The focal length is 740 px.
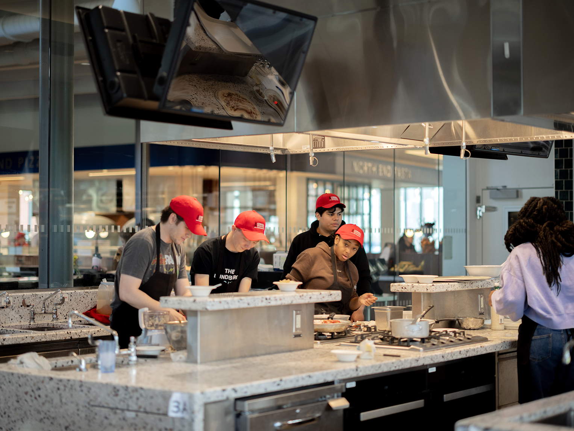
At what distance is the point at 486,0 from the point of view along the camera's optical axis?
3609 mm

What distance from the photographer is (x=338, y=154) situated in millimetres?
9430

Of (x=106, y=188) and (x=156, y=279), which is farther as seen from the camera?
(x=106, y=188)

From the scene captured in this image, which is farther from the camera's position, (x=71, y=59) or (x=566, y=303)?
(x=71, y=59)

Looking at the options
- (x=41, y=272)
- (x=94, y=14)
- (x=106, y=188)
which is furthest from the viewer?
(x=106, y=188)

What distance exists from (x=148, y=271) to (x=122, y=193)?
3.29 m

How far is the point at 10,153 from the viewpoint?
6048 mm

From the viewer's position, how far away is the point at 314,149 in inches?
201

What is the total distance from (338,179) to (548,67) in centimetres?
605

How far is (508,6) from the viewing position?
3507 millimetres

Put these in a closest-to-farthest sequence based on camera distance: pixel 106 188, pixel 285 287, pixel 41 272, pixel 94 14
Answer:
pixel 94 14 → pixel 285 287 → pixel 41 272 → pixel 106 188

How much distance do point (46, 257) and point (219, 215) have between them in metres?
2.47

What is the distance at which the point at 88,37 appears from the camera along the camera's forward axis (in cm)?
331

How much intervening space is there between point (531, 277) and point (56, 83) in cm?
419

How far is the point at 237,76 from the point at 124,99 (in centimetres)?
93

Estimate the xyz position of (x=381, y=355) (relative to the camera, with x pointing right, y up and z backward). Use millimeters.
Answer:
(475, -702, -3694)

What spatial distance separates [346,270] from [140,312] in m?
1.84

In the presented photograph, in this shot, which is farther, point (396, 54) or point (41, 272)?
point (41, 272)

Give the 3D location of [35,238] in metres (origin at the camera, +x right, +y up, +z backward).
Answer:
(-2.08, -0.19, -6.11)

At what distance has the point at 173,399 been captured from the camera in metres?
2.72

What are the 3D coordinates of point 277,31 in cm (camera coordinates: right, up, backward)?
(-5, 92, -369)

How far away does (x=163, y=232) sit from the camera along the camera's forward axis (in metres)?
4.25

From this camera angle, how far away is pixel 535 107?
3445 mm
